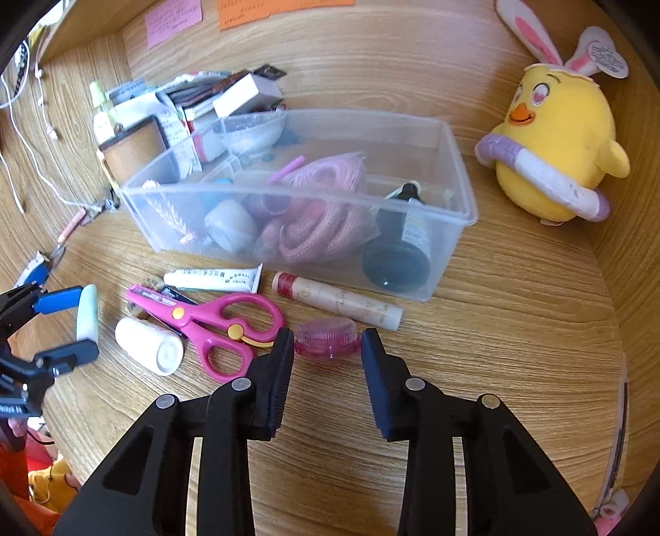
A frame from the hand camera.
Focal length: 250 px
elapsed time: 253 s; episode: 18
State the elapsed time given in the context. The elapsed time is 253 s.
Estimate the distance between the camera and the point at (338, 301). Its depth is about 149 mm.
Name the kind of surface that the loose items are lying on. They are lying on a light brown wood-grain surface.
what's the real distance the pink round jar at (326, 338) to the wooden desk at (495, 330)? My estimate is 111 mm.
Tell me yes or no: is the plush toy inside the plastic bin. No, the plush toy is outside the bin, to its right.
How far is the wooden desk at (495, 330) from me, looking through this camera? 136 mm, roughly.
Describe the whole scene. A clear plastic bin full of assorted items sits on a wood-grain surface, with pink scissors, tubes and small containers in front of it. A yellow plush chick with bunny ears stands to the right, and black gripper jaws reach in from the bottom. Another gripper with blue parts is visible at the left edge.
